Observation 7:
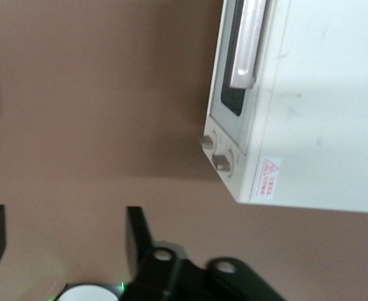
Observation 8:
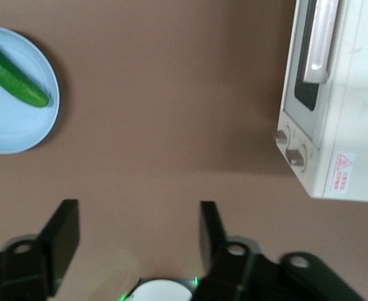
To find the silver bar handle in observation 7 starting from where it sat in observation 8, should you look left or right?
left
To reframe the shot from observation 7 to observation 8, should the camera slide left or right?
left
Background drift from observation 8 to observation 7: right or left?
left
